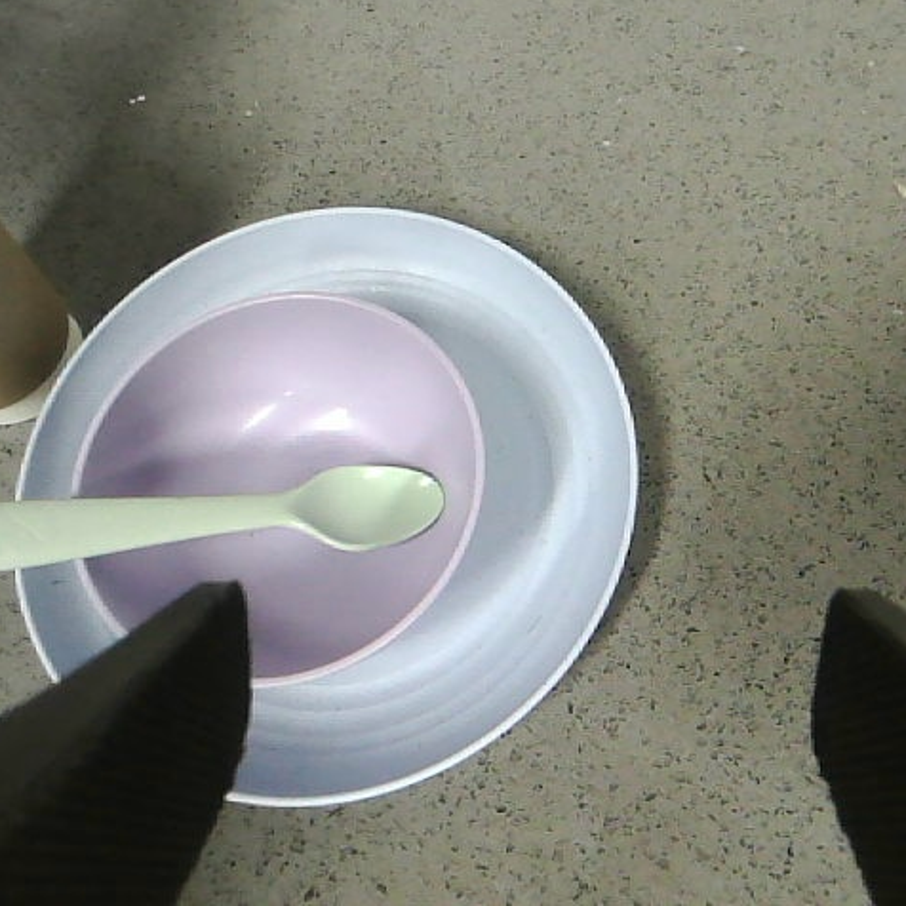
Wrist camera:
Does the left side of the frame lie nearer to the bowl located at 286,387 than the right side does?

Yes.

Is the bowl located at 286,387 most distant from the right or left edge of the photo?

Right.

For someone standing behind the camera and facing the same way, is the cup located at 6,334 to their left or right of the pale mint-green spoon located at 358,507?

Left.

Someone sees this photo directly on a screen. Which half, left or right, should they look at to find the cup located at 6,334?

Left.

